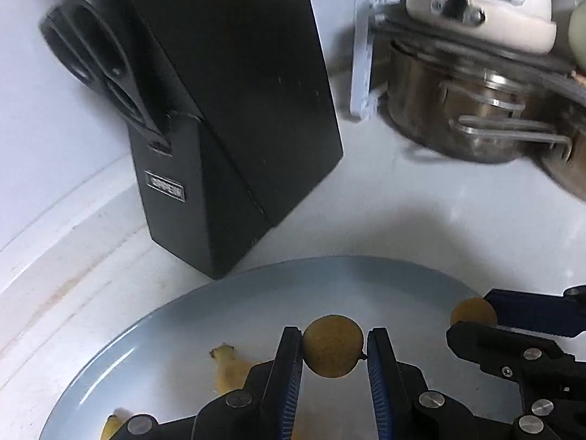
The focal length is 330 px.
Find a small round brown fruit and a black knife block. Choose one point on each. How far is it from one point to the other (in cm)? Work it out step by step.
Small round brown fruit: at (331, 338), depth ≈ 10.9 cm
Black knife block: at (217, 2), depth ≈ 11.2 cm
Difference across the image ≈ 15.2 cm
Depth difference = 11.2 − 10.9 = 0.3 cm
Distance = √(difference across the image² + depth difference²) = √(15.2² + 0.3²) = 15.2 cm
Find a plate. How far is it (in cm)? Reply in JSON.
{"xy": [175, 385], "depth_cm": 16.7}
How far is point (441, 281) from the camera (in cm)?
19.9
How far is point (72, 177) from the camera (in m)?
0.190
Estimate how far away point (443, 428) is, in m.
0.063
